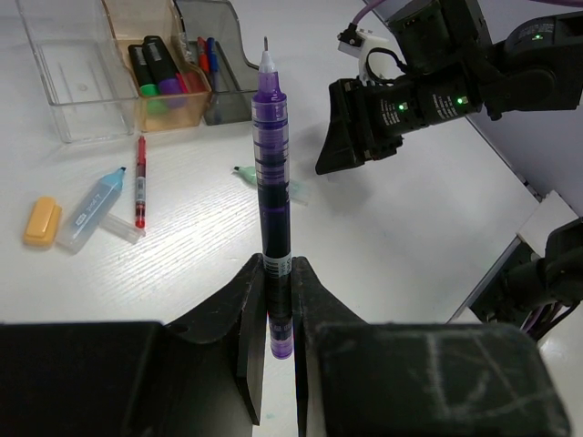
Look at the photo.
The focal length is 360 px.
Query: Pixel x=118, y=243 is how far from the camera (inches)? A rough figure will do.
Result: 14 in
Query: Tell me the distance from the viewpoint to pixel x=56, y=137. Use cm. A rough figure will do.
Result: 38 cm
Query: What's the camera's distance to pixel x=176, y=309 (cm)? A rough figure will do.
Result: 35 cm
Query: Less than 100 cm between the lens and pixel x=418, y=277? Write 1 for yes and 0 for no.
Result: 1
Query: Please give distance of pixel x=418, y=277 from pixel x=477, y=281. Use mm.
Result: 110 mm
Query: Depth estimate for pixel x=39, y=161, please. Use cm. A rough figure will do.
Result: 36 cm
